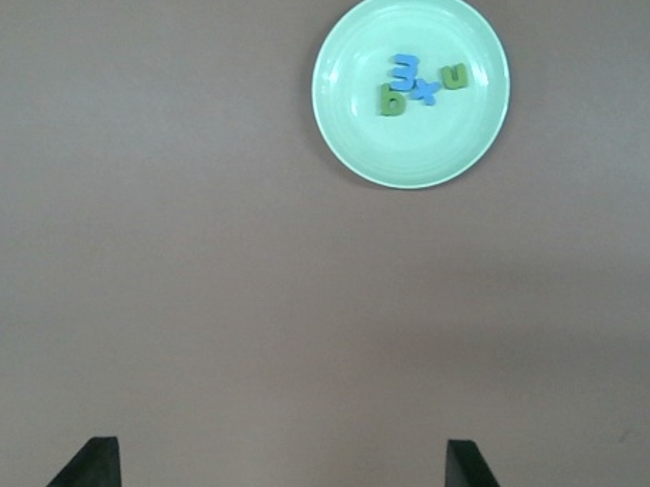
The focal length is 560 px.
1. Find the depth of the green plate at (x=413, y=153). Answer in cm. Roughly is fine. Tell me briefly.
Looks like 60 cm.
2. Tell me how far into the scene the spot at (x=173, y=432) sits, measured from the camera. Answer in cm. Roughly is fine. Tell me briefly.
Roughly 65 cm.
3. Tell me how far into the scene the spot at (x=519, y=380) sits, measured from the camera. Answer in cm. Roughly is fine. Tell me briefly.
It's 63 cm away.
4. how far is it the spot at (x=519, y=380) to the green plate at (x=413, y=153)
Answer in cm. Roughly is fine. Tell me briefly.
roughly 28 cm
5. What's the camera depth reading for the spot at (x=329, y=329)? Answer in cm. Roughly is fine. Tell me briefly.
It's roughly 63 cm from the lens.
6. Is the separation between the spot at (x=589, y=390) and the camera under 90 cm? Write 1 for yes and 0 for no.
1
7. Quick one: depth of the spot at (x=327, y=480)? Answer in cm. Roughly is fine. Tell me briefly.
About 65 cm.
